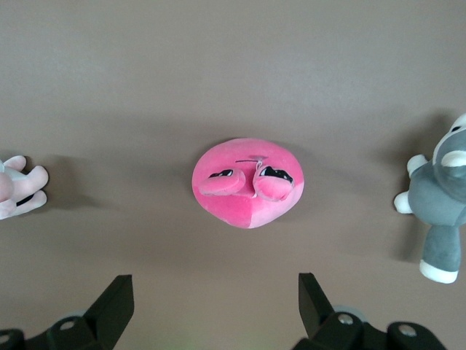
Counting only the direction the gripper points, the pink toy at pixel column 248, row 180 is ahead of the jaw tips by ten inches.
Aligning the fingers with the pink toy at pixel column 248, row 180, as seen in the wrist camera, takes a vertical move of one inch up.
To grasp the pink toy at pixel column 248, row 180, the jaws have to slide right.
